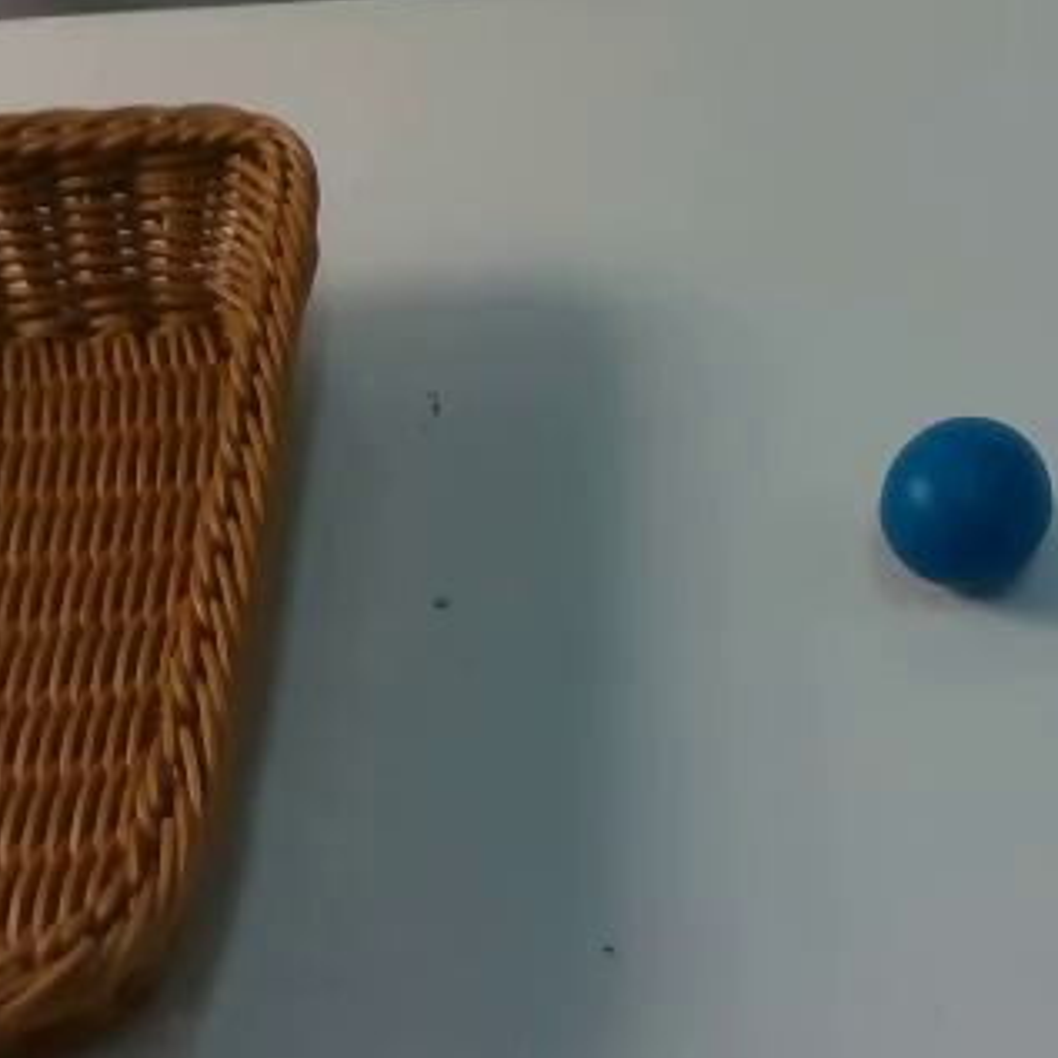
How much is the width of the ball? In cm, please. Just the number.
4.2
